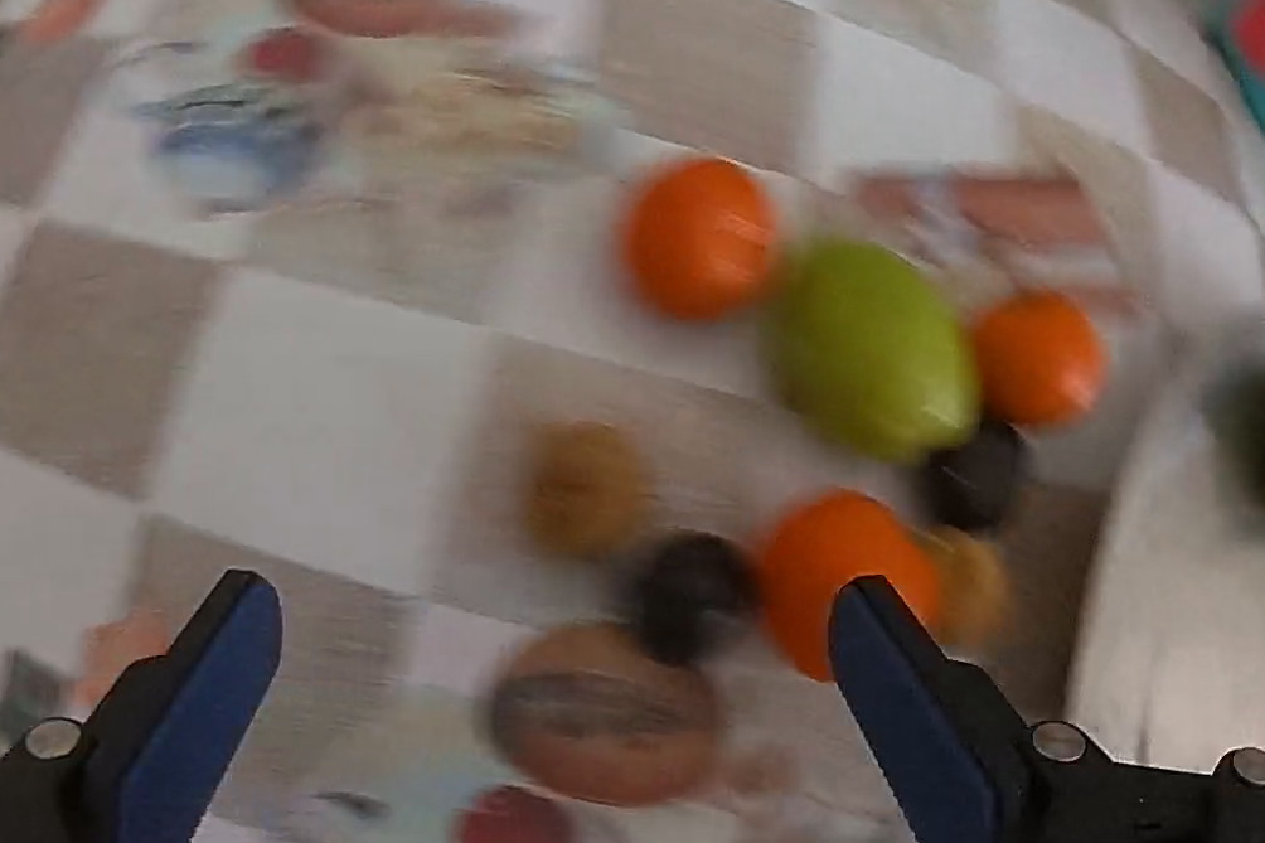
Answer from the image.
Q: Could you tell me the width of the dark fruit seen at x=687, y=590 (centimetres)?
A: I'd estimate 2.7 centimetres.
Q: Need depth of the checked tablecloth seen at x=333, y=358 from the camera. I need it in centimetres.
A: Approximately 16.9 centimetres.
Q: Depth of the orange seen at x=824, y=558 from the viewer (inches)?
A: Around 5.2 inches.
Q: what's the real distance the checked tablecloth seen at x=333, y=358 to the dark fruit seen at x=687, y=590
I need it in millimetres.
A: Best guess: 91 millimetres.
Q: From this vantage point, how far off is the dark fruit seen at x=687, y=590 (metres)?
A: The camera is 0.138 metres from the dark fruit seen at x=687, y=590.
